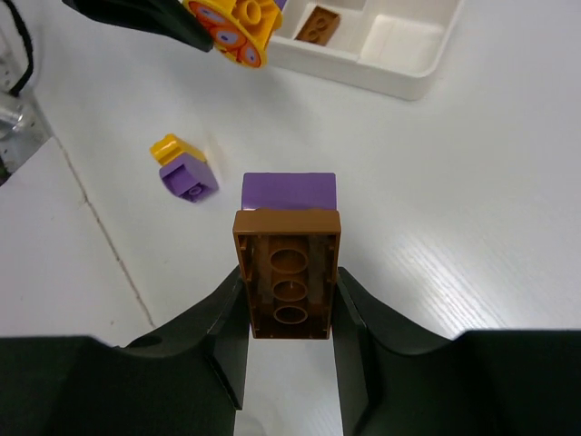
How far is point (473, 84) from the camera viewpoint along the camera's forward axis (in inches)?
13.70

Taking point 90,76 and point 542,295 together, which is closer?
point 542,295

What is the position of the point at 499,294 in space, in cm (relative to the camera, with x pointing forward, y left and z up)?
(31.1, -17.8, -6.3)

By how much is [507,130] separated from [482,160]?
0.118 feet

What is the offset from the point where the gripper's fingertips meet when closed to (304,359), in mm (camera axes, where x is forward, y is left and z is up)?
(203, -10, -113)

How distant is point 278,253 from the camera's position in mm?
118

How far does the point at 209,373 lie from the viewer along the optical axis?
0.237ft

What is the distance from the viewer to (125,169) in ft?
1.505

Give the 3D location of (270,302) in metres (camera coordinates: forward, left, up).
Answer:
(0.134, 0.010, -0.030)

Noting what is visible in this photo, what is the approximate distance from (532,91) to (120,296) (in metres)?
0.490

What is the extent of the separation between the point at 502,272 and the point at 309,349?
19.2cm

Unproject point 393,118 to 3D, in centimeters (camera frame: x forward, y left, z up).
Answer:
(36.6, -9.9, 10.7)

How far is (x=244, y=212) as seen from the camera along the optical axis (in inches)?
4.28

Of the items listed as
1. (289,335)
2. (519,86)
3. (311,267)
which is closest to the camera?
(311,267)

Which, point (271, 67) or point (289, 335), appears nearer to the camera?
point (289, 335)

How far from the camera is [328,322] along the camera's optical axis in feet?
0.452

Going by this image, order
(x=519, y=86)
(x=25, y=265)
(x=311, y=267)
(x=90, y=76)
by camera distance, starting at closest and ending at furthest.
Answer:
(x=311, y=267) → (x=519, y=86) → (x=25, y=265) → (x=90, y=76)

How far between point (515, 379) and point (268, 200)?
9.3cm

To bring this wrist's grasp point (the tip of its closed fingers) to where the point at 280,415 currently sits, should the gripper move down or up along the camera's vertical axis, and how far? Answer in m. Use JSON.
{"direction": "down", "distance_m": 0.168}

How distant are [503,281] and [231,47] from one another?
0.290 meters

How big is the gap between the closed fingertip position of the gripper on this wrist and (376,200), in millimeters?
228

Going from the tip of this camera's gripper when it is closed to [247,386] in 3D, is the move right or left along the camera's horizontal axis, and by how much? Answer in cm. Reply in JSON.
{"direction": "left", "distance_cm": 4.8}

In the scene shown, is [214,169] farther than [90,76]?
No

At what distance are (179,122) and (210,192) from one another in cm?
11.0

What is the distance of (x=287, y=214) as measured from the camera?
108mm

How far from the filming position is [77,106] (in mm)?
506

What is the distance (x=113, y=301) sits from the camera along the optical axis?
42.6 centimetres
